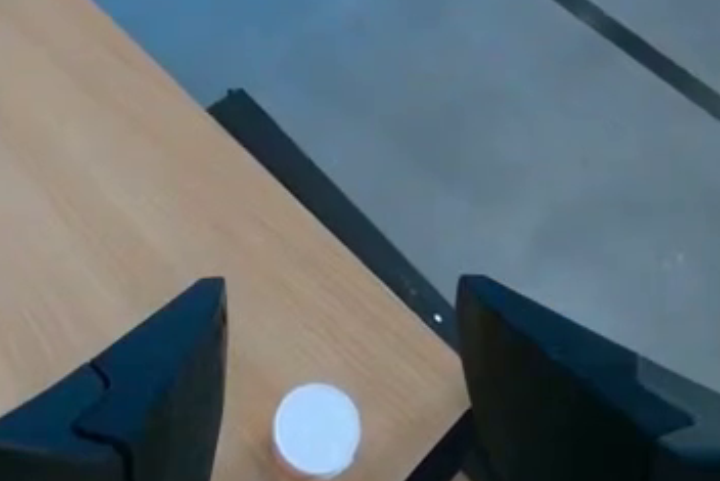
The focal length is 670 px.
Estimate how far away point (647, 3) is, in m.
1.719
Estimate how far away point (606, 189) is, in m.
1.458
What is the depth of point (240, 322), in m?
0.271
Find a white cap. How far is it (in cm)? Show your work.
Location: (313, 424)
Endpoints: (317, 383), (317, 477)
Apparent size = 477 - 383 = 94 px
Physical size: about 2.7 cm
Depth = focal length * physical size / apparent size = 670 * 2.7 / 94 = 19.2 cm
